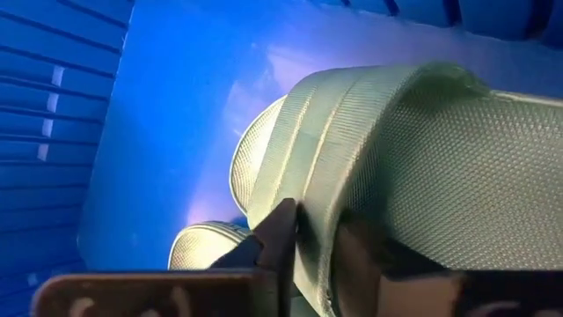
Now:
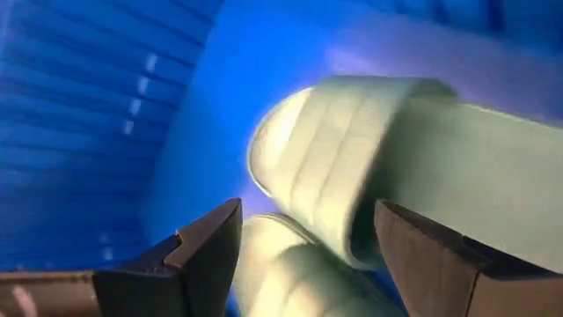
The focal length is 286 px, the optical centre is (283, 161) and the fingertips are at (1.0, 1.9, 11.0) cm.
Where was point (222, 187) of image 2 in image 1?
[170, 206]
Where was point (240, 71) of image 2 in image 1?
[170, 77]
